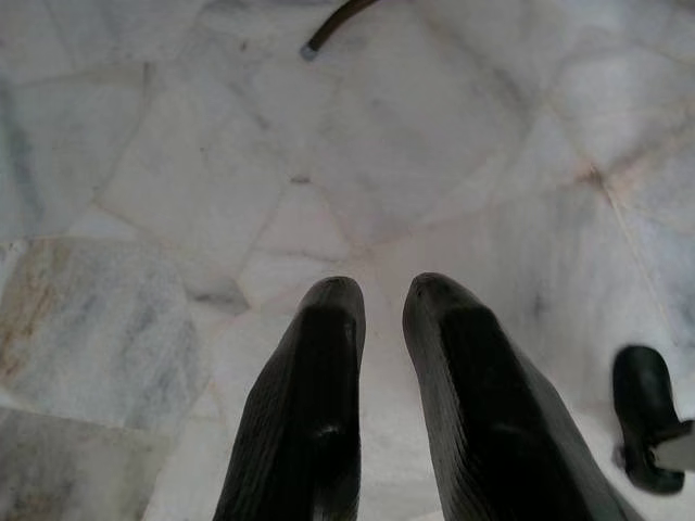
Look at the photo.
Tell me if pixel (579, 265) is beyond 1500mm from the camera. no
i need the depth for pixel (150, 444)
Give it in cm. about 75.1cm
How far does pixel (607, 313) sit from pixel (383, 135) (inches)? about 17.4in
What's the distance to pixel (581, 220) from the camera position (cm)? about 66.5cm
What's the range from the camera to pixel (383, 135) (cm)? about 73.7cm
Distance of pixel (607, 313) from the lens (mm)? about 640mm
